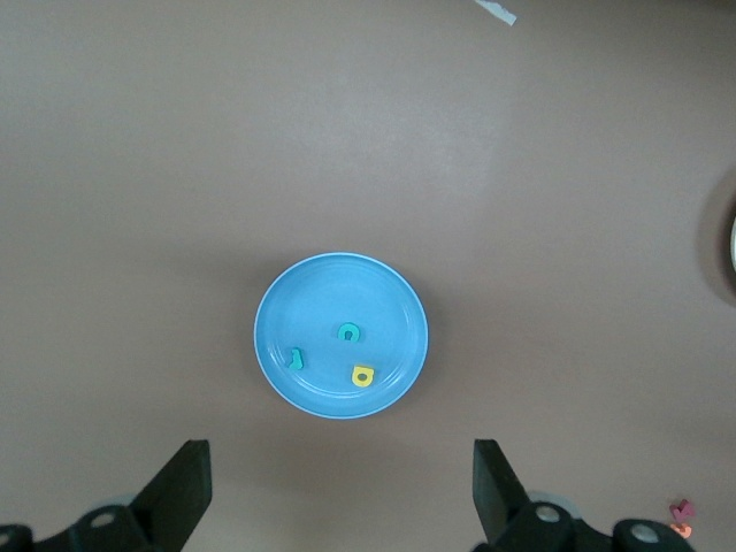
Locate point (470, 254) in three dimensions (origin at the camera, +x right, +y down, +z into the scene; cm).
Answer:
(11.5, -3.0, 51.8)

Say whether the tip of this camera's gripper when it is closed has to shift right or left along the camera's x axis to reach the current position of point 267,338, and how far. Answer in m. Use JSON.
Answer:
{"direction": "left", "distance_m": 0.111}

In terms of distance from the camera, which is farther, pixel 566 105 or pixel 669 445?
pixel 669 445

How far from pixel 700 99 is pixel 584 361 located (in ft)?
1.05

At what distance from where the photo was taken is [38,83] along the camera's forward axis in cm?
48.1

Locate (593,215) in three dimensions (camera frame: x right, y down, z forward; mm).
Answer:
(256, -75, 511)

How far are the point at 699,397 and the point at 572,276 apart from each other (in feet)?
0.76

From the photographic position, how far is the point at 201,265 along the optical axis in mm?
519

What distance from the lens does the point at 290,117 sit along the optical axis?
489 mm

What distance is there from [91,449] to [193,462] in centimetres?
54.5

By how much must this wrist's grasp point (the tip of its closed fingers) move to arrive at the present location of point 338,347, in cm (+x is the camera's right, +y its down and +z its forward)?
(-2.9, 1.8, 36.9)

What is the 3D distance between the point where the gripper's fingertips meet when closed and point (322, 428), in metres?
0.41

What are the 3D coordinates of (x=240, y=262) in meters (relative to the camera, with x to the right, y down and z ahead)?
(-0.152, -0.021, 0.518)

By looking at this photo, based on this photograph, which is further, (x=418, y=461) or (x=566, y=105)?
(x=418, y=461)

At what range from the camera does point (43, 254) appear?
51.6 centimetres

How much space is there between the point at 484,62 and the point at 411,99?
3.47 inches

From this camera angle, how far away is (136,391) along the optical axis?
547 millimetres

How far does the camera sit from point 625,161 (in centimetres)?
50.0

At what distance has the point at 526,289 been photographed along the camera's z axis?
1.726ft

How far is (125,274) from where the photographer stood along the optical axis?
52.0 centimetres

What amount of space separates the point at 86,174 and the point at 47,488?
1.333 feet

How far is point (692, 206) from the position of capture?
509 millimetres

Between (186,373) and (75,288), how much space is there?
16.4 cm

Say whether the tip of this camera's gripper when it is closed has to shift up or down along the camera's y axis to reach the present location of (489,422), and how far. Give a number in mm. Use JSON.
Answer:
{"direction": "down", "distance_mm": 115}

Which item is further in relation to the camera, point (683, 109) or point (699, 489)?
point (699, 489)
